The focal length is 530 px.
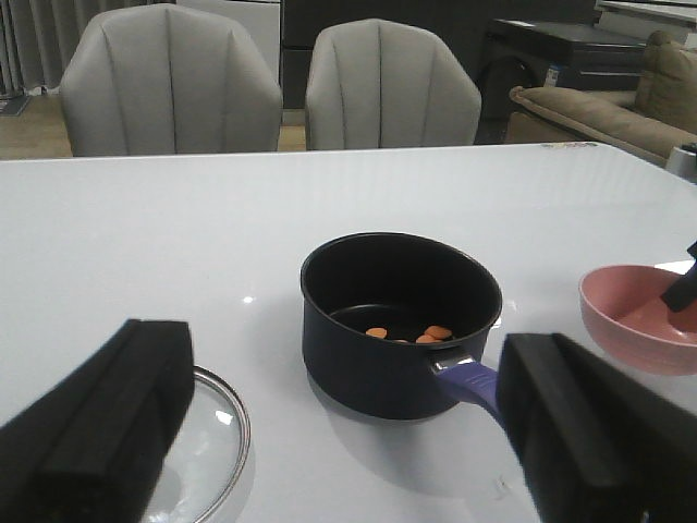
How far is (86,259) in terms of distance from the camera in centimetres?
59.9

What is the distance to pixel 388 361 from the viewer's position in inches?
15.28

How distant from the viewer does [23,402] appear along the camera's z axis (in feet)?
1.373

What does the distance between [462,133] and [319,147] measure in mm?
384

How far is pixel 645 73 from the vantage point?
183.4cm

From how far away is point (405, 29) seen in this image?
4.678 ft

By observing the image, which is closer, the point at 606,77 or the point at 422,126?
the point at 422,126

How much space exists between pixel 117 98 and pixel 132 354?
4.191ft

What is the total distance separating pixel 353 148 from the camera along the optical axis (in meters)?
1.427

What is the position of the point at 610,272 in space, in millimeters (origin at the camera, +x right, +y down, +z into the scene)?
(255, 35, 527)

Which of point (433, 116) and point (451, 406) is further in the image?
point (433, 116)

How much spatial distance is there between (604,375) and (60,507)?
0.259ft

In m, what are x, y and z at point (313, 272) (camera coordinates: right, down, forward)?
(-0.033, 0.032, 0.479)

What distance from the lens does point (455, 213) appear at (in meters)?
0.789

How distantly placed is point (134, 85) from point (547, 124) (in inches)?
49.99

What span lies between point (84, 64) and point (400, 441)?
1086 mm

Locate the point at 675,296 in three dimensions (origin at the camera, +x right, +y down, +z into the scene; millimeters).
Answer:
(307, 56, 507)

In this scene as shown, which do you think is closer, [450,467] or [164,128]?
[450,467]

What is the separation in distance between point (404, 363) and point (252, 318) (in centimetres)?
19.9

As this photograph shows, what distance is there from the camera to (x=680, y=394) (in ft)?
1.589

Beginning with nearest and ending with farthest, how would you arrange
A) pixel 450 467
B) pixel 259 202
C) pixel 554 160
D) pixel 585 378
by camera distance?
1. pixel 585 378
2. pixel 450 467
3. pixel 259 202
4. pixel 554 160

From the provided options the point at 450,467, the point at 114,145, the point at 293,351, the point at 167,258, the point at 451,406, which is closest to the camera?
the point at 450,467

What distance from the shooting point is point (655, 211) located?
0.852 metres
